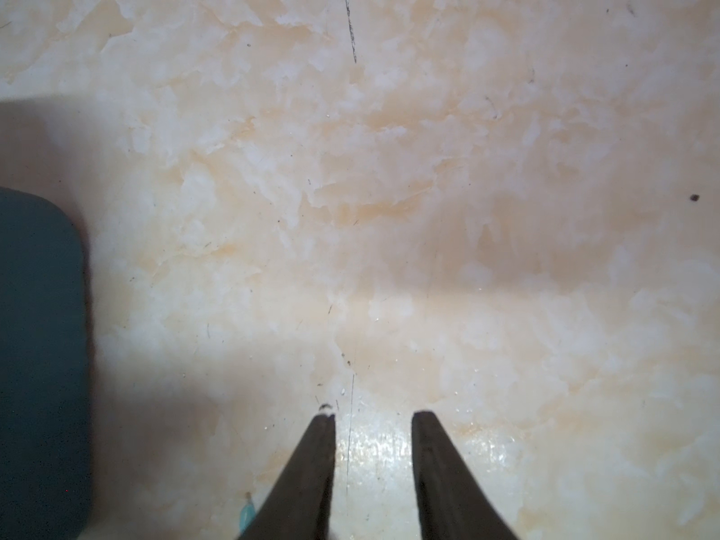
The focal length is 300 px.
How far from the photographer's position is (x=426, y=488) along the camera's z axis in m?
0.073

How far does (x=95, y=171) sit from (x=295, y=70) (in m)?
0.153

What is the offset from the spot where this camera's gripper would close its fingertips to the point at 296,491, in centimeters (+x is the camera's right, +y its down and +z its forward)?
(-2.1, -0.6, -2.9)

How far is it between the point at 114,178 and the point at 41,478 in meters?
0.171

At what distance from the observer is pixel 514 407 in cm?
17.3

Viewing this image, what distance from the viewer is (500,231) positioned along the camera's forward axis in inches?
6.94

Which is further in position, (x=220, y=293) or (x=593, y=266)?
(x=220, y=293)

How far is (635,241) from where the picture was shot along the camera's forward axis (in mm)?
166

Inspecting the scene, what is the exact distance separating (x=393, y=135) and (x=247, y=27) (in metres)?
0.119

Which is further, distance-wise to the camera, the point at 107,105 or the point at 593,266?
the point at 107,105

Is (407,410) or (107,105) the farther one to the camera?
(107,105)

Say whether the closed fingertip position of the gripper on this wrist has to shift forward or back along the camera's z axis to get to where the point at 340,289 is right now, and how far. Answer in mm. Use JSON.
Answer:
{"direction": "forward", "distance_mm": 94}

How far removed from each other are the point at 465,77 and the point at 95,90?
250mm

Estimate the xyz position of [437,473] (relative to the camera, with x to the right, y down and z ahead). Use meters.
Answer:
(0.018, 0.045, 0.071)

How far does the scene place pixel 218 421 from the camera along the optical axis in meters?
0.198

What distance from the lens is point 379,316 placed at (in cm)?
18.5

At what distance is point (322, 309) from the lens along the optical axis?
190 mm

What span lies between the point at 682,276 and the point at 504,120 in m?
0.127

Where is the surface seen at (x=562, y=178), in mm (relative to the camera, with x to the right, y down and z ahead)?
(117, -49, 172)

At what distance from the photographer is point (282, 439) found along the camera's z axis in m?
0.192

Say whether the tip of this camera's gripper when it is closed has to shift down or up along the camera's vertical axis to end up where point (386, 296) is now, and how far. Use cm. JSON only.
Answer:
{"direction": "up", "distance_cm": 3.5}

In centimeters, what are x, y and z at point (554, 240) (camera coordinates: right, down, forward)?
(11.2, -1.6, 17.2)

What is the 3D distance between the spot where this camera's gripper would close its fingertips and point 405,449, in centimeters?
10.3

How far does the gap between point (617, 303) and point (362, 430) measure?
0.162 metres

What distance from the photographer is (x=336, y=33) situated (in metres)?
0.191
